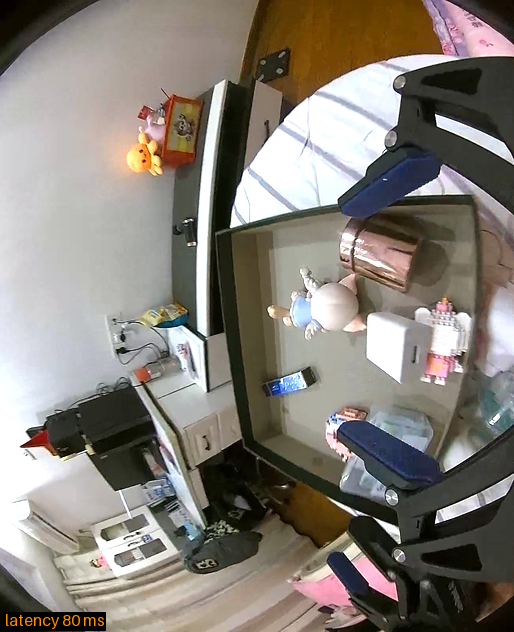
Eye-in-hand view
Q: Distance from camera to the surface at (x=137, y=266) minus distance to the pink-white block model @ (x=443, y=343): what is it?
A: 0.931 m.
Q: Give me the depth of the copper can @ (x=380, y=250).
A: 0.143 m.
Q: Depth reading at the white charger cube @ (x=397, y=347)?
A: 0.142 m.
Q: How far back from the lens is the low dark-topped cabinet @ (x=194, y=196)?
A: 0.908 m.
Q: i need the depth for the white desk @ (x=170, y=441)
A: 0.893 m.
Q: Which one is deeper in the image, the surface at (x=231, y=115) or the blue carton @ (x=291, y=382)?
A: The surface at (x=231, y=115).
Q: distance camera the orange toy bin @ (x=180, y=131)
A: 0.749 m.
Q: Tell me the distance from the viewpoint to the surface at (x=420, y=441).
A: 0.148 m.
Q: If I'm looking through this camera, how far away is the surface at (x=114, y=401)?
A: 1.032 m.
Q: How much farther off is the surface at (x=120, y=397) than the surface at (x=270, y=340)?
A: 0.774 m.
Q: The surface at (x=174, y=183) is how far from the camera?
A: 1.023 m.
